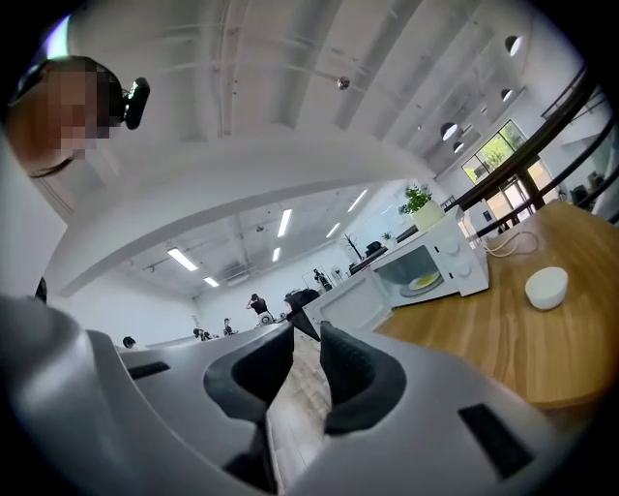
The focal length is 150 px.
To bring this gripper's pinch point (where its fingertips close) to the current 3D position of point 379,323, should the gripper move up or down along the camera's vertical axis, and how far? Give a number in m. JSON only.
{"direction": "down", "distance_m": 0.264}

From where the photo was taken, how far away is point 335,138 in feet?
8.275

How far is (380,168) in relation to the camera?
2662 mm

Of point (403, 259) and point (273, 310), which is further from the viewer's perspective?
point (273, 310)

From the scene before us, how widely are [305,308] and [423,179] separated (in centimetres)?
544.6

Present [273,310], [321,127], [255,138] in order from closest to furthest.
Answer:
[255,138]
[321,127]
[273,310]

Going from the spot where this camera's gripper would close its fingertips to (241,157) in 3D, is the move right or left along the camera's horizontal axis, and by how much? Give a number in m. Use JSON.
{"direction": "left", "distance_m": 0.837}

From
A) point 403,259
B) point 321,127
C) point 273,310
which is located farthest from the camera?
point 273,310

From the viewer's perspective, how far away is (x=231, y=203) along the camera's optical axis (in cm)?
129.8

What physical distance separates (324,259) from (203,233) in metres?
4.209

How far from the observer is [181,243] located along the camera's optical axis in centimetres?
282.4

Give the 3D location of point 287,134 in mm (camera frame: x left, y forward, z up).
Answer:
(363, 2034, 1967)

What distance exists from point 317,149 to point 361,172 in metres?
0.839

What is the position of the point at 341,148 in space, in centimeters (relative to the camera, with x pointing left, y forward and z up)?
(-62.1, 241.9, 197.9)

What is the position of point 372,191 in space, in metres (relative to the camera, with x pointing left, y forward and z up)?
(-2.192, 4.600, 2.100)

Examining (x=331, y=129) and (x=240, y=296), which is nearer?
(x=331, y=129)

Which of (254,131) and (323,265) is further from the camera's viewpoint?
(323,265)

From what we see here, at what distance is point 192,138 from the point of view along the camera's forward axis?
53.66 inches

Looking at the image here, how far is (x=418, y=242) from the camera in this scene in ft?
1.406

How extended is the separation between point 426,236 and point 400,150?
216.95 inches

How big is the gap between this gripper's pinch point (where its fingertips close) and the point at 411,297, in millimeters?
625

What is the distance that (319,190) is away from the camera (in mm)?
1939

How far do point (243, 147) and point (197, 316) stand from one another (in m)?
5.665

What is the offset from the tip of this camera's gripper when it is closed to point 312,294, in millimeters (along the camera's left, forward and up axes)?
(-42, 1344, -385)

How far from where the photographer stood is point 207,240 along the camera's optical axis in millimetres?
3327

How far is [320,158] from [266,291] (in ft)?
15.094

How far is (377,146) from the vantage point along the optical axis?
317.8 cm
